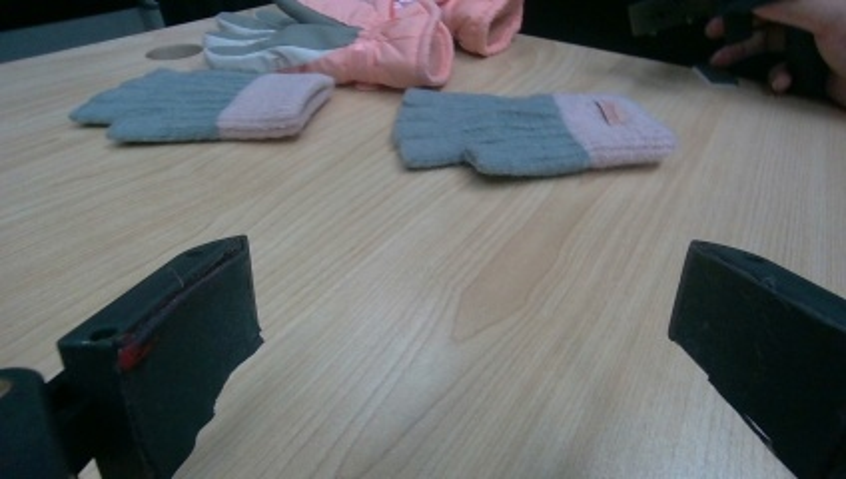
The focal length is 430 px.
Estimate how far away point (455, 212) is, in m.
0.215
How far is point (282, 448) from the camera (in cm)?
12.5
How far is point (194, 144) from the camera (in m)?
0.266
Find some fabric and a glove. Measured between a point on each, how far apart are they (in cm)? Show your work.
Fabric: pixel (541, 134), depth ≈ 25.4 cm
Glove: pixel (172, 104), depth ≈ 28.6 cm
Difference across the image ≈ 23.8 cm
Depth difference = 28.6 - 25.4 = 3.2 cm
Distance = √(difference across the image² + depth difference²) = √(23.8² + 3.2²) = 24.0 cm
